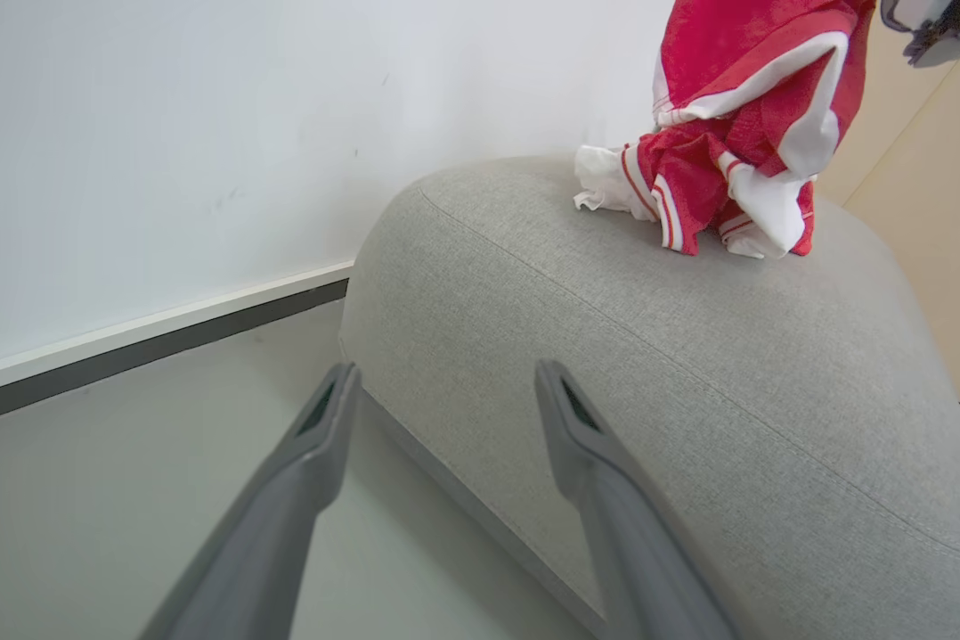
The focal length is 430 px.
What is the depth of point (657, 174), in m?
0.334
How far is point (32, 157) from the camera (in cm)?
35.6
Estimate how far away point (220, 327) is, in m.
0.613
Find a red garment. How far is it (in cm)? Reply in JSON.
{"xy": [760, 69], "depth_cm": 28.2}
